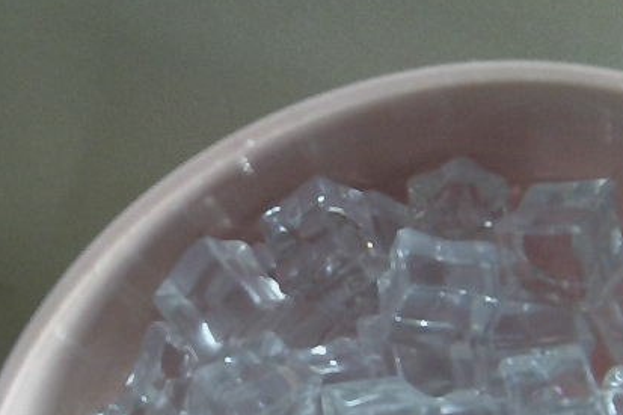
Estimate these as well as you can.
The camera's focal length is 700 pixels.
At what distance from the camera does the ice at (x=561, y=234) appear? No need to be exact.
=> 16cm
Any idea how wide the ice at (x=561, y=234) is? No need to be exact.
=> 3cm
